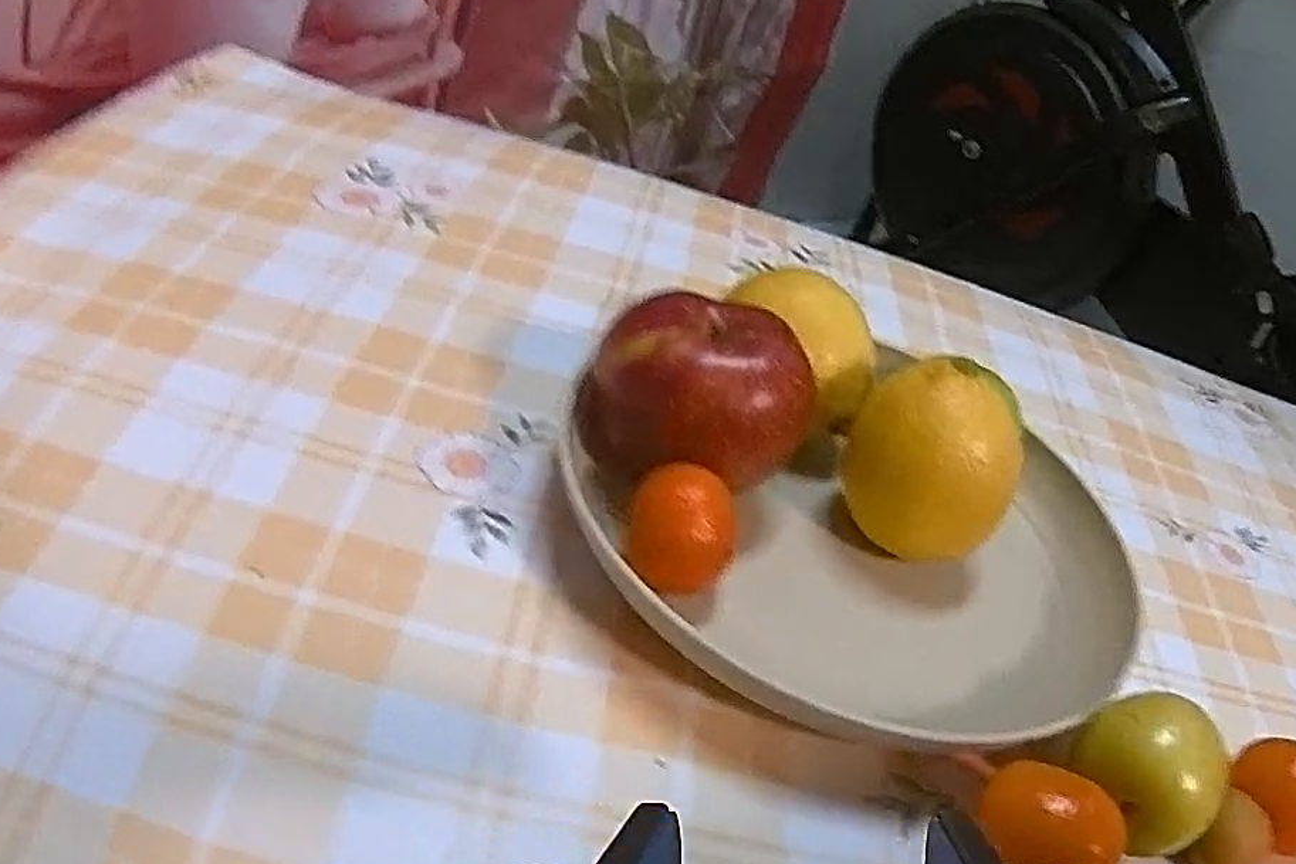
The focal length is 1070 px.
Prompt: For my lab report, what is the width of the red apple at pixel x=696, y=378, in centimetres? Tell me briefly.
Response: The red apple at pixel x=696, y=378 is roughly 6.7 cm across.

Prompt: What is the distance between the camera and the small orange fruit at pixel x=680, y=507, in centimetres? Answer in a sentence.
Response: Looking through the camera, the small orange fruit at pixel x=680, y=507 is about 28.0 cm away.

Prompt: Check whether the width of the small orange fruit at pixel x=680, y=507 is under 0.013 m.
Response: no

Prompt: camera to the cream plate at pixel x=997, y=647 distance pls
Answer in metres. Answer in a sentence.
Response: The cream plate at pixel x=997, y=647 is at a depth of 0.336 m.

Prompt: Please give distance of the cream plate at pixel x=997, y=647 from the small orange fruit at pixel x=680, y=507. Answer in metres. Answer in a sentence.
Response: The cream plate at pixel x=997, y=647 and the small orange fruit at pixel x=680, y=507 are 0.117 m apart.

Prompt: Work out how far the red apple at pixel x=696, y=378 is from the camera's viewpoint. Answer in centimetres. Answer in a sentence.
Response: In this image, the depth of the red apple at pixel x=696, y=378 is roughly 28.9 cm.

